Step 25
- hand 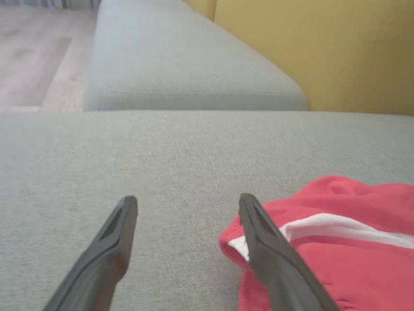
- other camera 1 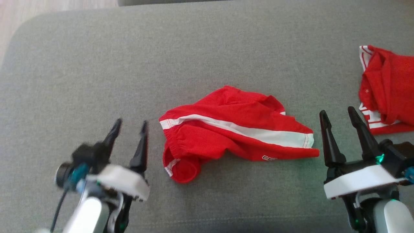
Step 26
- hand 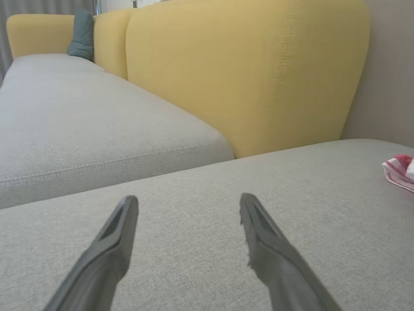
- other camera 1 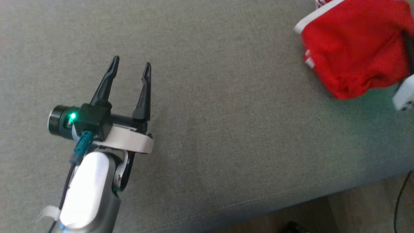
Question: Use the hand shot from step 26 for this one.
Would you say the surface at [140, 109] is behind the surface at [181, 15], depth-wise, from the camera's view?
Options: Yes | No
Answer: No

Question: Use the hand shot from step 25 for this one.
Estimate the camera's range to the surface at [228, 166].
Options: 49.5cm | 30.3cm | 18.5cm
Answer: 30.3cm

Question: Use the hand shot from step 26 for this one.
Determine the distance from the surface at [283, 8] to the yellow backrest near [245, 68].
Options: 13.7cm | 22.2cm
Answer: 13.7cm

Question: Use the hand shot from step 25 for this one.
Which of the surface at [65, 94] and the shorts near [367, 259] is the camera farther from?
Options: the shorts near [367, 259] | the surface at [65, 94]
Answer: the surface at [65, 94]

